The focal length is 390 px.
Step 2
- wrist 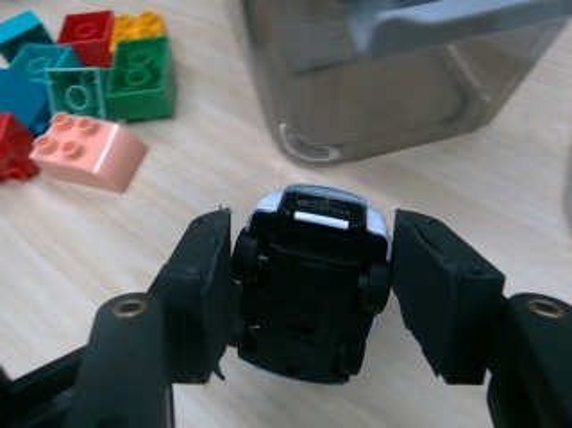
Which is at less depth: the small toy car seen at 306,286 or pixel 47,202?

the small toy car seen at 306,286

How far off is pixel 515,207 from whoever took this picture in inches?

about 7.5 in

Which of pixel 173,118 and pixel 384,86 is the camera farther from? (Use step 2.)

pixel 173,118

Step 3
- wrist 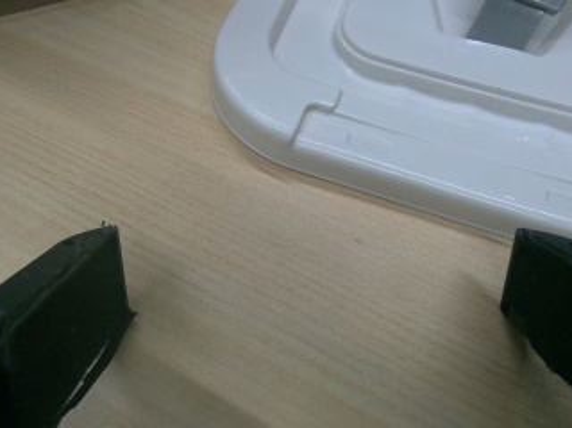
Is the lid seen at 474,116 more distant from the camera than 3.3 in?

yes

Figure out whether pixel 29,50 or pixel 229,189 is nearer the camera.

pixel 229,189

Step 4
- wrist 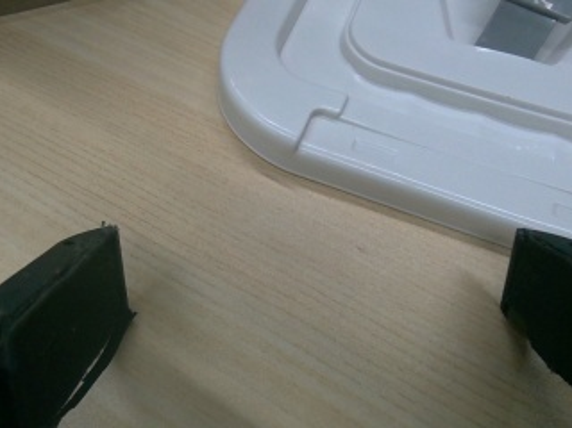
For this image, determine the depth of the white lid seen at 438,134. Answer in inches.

about 4.4 in

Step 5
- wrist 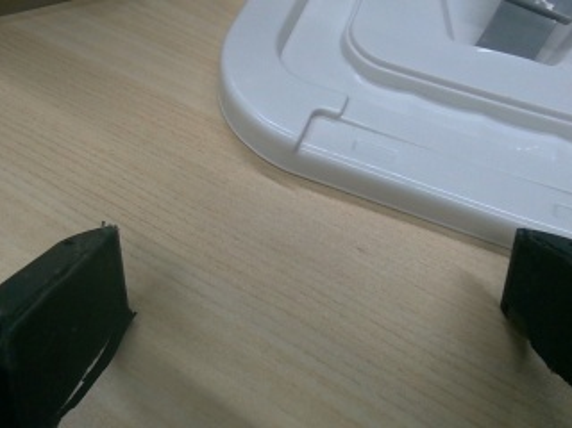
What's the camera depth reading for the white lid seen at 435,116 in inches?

about 4.6 in

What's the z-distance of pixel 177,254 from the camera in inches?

about 4.0 in

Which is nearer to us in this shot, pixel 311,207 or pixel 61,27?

pixel 311,207

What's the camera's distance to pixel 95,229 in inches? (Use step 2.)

about 7.7 in

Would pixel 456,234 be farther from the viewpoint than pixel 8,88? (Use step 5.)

no

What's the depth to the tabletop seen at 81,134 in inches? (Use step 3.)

about 4.7 in

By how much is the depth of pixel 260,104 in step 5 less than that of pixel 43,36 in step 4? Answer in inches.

1.3 in

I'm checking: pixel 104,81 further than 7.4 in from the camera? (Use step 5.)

no

